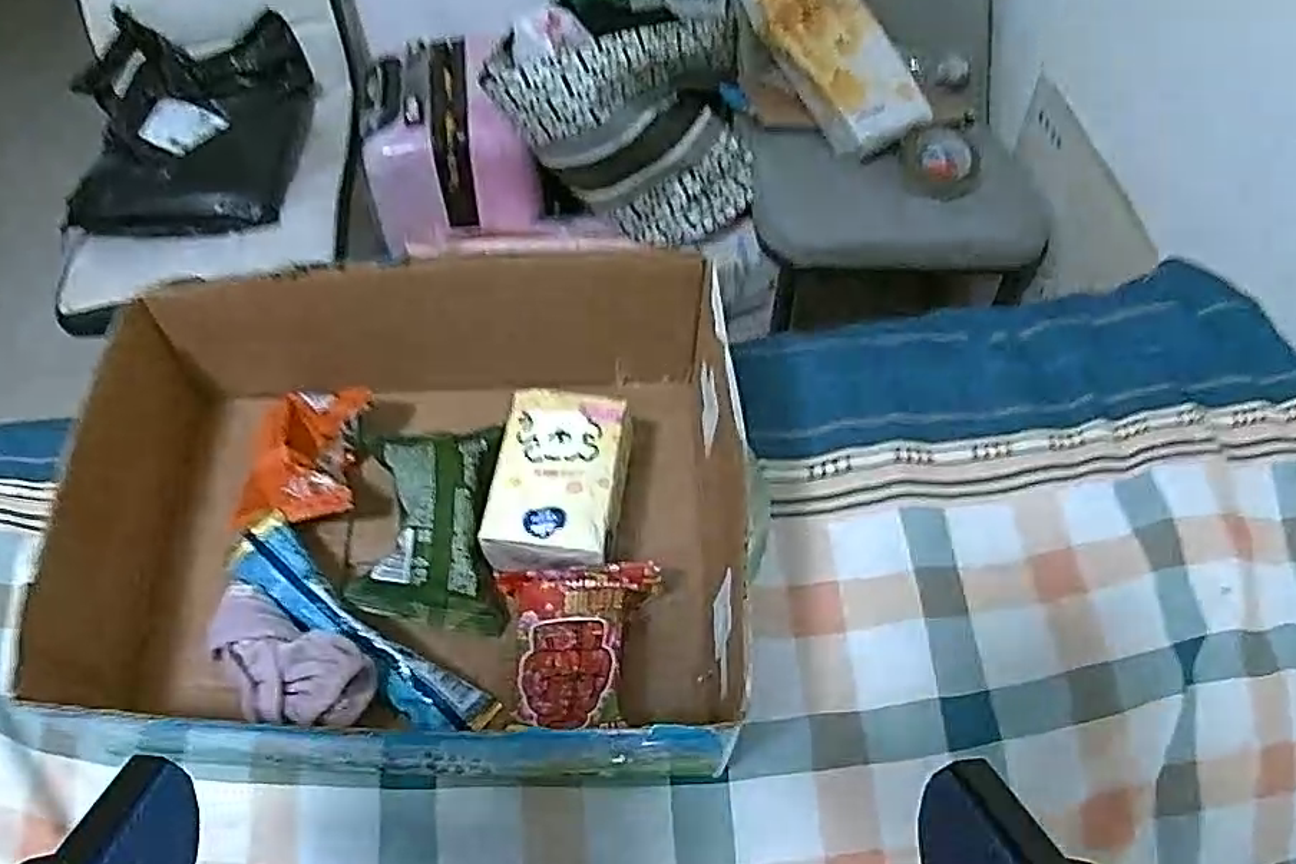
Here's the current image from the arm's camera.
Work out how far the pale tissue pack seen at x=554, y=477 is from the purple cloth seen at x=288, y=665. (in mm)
About 161 millimeters
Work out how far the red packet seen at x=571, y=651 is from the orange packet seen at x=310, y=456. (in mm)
About 192 millimeters
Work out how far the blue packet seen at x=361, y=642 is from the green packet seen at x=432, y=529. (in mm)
About 67 millimeters
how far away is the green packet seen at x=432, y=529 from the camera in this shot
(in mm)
About 447 millimeters
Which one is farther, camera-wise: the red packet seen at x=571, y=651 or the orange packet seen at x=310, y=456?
The orange packet
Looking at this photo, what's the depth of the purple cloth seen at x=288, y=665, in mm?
About 410 millimeters
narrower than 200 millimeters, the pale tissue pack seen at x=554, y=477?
Yes
